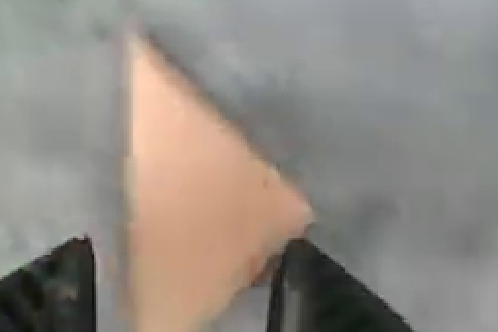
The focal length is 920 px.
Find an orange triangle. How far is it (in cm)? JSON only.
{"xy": [211, 206], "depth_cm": 12.3}
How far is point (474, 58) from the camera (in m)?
0.120
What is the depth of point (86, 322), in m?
0.114
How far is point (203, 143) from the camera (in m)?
0.119
